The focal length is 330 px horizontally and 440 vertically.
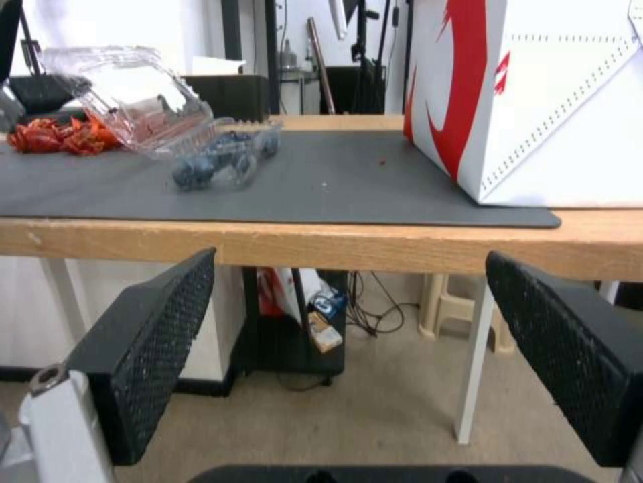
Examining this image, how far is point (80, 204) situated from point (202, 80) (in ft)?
1.582

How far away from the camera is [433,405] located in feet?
3.724

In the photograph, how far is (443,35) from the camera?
0.311 meters

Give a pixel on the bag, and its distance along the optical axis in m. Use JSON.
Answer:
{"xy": [536, 100], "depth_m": 0.239}

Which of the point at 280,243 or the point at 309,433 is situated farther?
the point at 309,433

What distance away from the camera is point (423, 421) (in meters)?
1.081

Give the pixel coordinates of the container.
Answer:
(221, 158)

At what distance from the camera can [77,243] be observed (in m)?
0.258

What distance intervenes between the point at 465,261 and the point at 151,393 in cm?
20.9

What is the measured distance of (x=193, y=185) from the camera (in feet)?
1.039

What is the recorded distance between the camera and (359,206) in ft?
0.893

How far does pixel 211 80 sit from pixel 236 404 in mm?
810

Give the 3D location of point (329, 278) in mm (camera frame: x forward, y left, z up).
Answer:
(1512, -32, -115)

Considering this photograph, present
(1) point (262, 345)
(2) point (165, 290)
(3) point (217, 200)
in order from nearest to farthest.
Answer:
(2) point (165, 290), (3) point (217, 200), (1) point (262, 345)

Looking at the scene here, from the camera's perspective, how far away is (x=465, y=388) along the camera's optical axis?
990mm

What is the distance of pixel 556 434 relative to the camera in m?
1.050

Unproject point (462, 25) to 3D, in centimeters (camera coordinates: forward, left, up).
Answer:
(27.7, -12.1, 14.2)

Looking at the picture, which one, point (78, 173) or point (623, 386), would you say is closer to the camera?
point (623, 386)

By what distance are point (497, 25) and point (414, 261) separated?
5.61 inches
